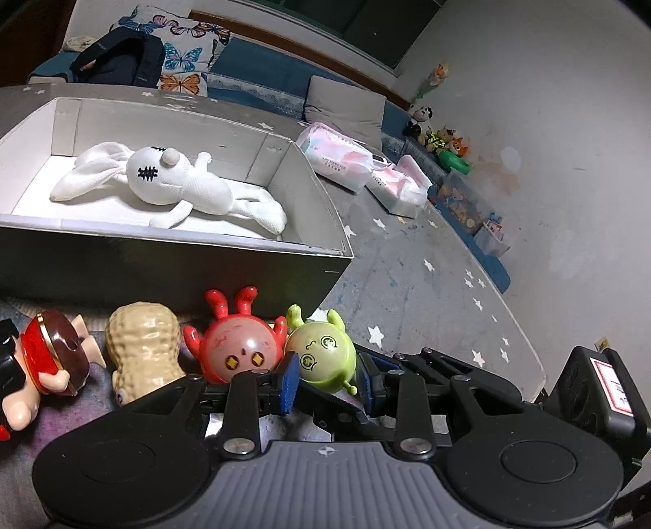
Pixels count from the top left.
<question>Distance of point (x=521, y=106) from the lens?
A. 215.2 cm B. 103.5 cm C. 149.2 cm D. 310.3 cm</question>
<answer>C</answer>
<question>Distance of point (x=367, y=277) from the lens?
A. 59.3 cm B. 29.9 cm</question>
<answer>B</answer>
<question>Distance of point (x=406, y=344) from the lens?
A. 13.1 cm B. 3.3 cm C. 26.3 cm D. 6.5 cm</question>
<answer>C</answer>
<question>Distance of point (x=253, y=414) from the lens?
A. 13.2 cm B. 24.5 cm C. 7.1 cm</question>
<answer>C</answer>
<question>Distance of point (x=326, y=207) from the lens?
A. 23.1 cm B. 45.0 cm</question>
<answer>A</answer>
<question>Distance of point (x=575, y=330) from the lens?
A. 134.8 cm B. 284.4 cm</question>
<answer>A</answer>
